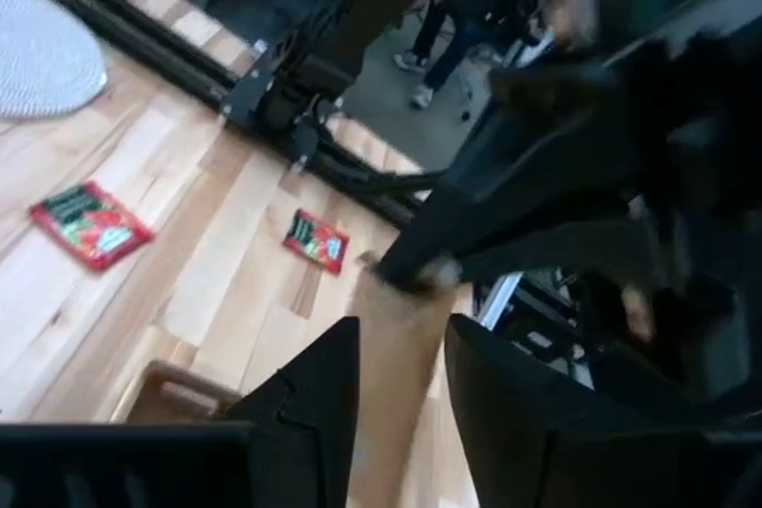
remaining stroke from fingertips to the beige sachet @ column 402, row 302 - 1.3 in.
